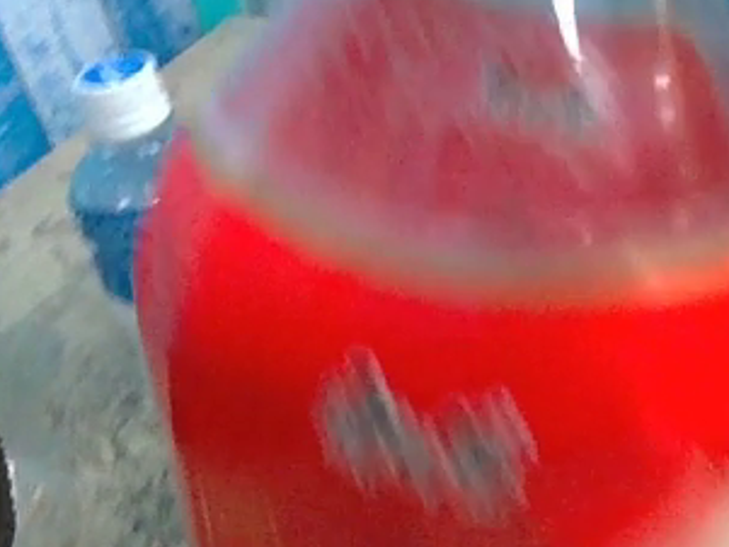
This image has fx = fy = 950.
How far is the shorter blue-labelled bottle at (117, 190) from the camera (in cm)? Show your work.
Real span ~ 9.5 cm
Edge pixels: (111, 293), (127, 51)
Apparent span = sqrt((127 - 111)**2 + (293 - 51)**2) = 243 px
Depth = focal length * real span / apparent span = 950 * 9.5 / 243 = 37.1 cm
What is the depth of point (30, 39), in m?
0.670
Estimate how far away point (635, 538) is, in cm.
7.4
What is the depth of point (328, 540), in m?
0.078
